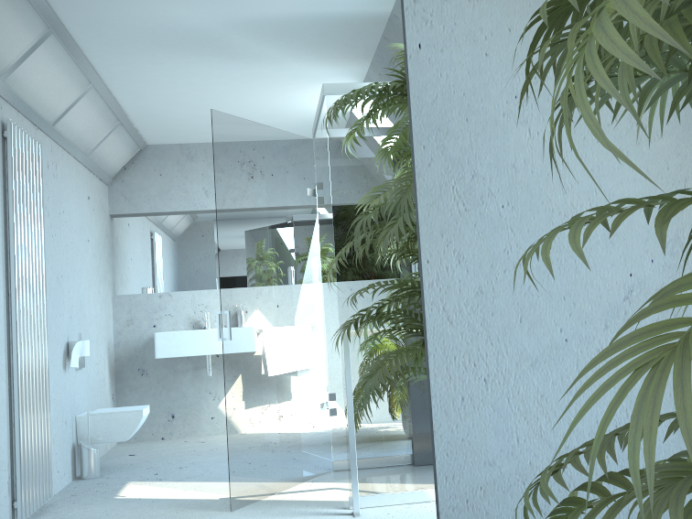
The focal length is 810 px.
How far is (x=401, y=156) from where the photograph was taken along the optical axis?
1.83 metres

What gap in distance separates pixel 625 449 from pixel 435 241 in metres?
0.63

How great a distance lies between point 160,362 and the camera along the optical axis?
1745 millimetres

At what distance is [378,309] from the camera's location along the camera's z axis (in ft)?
5.90

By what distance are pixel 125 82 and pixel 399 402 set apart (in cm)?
92

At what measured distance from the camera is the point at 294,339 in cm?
177

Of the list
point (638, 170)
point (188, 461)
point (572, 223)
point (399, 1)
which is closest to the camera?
point (638, 170)

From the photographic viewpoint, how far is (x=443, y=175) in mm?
1816

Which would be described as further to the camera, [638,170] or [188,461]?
[188,461]

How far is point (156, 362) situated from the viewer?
68.6 inches

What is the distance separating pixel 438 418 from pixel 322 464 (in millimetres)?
270

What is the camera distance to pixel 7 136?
1749mm

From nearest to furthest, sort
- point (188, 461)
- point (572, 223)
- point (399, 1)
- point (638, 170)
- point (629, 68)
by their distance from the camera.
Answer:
point (638, 170) < point (629, 68) < point (572, 223) < point (188, 461) < point (399, 1)

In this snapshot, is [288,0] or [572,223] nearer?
[572,223]

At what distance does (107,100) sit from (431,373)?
3.03 ft

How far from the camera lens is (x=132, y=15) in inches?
70.6

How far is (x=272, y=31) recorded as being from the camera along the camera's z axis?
5.97 ft

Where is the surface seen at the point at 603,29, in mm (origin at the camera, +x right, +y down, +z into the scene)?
(188, -167, 582)

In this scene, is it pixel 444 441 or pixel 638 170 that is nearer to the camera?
pixel 638 170

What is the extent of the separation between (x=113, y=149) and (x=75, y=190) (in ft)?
0.39

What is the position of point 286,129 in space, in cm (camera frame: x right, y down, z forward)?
(-13, -29, 181)

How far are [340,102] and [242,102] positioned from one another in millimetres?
220

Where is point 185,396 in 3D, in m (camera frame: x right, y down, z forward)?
(-0.34, 0.29, 1.74)
